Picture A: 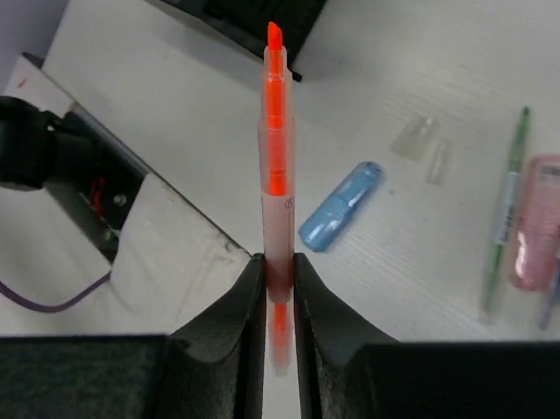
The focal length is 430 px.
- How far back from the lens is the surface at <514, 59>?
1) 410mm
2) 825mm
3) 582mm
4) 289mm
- 4
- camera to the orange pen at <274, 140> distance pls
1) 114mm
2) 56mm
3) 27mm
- 1
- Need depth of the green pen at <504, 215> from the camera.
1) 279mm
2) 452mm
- 1
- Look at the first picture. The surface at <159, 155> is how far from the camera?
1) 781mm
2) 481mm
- 2
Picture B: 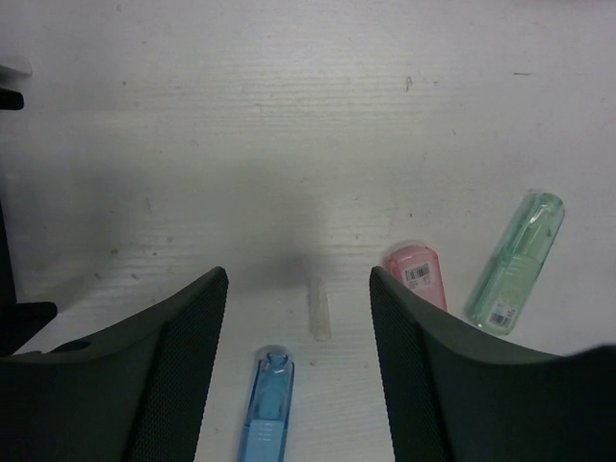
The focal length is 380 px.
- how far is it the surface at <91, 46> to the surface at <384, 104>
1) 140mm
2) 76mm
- 1
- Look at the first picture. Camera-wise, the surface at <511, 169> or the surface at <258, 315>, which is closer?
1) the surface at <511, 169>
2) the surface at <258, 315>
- 2
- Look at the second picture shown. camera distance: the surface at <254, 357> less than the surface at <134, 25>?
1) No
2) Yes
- 1
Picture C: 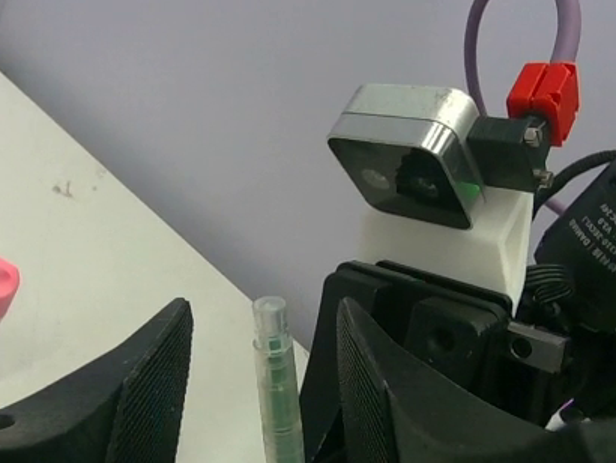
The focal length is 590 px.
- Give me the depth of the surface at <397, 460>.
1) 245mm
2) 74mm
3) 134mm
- 2
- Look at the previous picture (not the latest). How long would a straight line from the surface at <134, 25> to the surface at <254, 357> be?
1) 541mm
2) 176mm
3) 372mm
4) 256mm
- 2
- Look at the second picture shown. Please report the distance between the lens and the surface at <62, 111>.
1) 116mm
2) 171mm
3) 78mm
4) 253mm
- 2
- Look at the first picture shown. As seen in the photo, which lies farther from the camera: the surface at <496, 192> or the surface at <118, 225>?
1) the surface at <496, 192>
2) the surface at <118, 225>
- 2
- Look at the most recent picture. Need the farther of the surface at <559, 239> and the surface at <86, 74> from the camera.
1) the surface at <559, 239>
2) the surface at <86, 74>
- 2
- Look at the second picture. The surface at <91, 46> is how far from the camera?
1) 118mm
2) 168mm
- 2
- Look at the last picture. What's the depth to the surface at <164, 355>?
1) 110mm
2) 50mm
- 1
